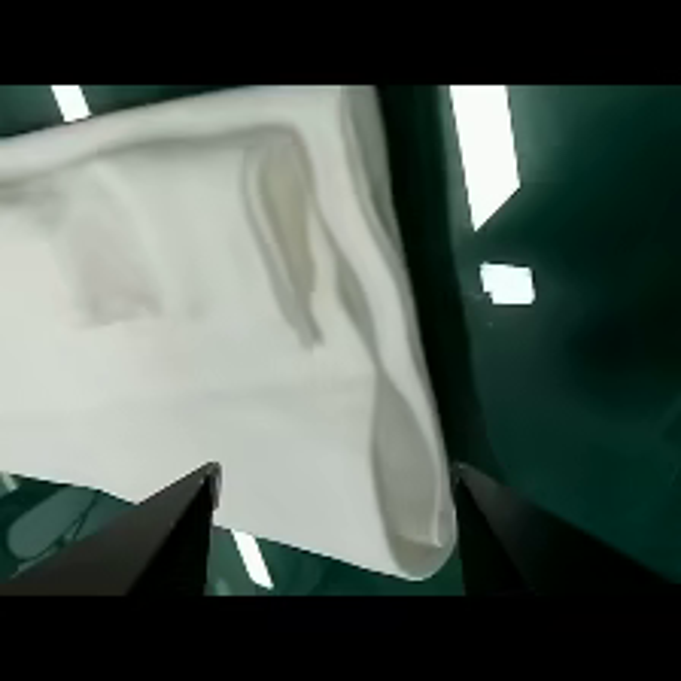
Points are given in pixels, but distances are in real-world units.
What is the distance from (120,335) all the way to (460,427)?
0.420 ft

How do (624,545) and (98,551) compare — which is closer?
(98,551)

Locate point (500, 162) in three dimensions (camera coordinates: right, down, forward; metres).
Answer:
(0.046, -0.049, 0.158)

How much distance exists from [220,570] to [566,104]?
0.258 m

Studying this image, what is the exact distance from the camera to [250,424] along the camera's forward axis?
243 mm

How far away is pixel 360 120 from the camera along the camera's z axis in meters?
0.160

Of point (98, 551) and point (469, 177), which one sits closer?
point (98, 551)

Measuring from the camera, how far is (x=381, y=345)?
0.192 meters

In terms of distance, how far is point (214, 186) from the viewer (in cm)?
18.9

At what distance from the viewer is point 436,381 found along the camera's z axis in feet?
0.665

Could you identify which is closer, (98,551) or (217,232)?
(98,551)

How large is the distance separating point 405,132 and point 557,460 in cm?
9.9

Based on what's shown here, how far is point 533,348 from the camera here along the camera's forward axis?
17.9 centimetres

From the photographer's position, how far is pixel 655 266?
0.153m

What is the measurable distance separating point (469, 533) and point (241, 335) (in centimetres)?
9.8

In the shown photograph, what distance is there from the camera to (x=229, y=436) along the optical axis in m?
0.255

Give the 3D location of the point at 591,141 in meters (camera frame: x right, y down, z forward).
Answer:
(0.062, -0.049, 0.146)

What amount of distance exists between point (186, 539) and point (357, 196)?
89mm

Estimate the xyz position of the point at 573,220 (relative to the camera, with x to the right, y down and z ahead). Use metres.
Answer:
(0.062, -0.035, 0.156)

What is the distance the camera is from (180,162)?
19.3cm

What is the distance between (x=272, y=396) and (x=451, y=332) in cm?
6.6
